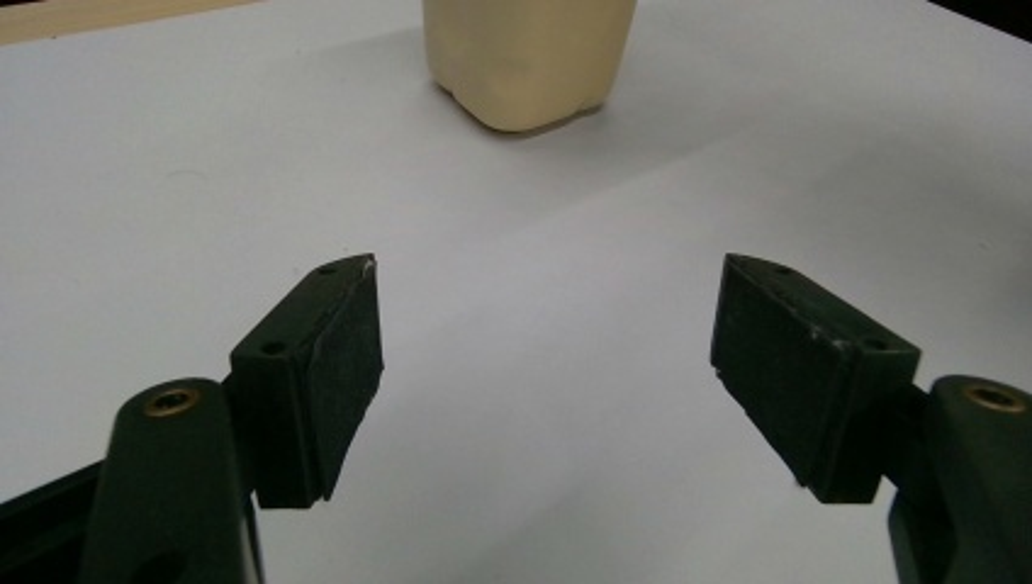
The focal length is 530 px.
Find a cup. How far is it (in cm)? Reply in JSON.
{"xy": [529, 62], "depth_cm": 23.3}
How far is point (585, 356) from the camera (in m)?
0.190
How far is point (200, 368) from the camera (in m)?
0.173
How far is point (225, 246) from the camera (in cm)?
20.6
